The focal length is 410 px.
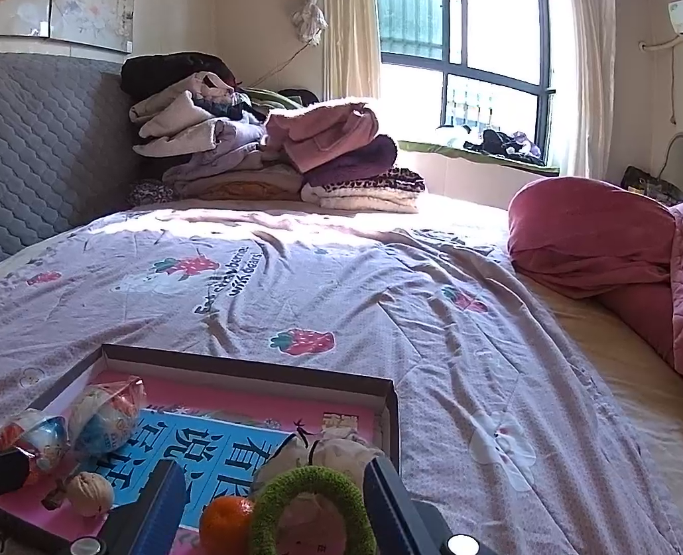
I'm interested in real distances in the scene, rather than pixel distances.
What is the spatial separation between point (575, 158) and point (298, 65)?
6.460ft

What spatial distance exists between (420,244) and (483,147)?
7.900 feet

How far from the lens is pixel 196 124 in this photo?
1253mm

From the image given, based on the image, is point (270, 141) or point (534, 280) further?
point (270, 141)

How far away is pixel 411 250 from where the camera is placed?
2.604 feet

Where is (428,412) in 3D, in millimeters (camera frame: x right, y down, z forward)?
(85, 123, 363)

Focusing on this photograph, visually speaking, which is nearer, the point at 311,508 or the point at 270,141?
the point at 311,508

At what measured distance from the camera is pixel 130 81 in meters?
1.273

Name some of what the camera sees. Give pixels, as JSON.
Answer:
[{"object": "green ring", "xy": [313, 538]}]

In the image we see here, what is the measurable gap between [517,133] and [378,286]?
3153mm

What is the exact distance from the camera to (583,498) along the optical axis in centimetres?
24.7

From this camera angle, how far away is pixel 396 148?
1241 millimetres

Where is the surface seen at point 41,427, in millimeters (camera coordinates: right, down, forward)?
(-214, 99, 219)

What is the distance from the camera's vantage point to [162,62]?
1.278 metres

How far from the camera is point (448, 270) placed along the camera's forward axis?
72.7cm

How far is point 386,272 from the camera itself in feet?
2.213

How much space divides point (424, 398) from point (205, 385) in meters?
0.216

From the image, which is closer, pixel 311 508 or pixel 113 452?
pixel 311 508
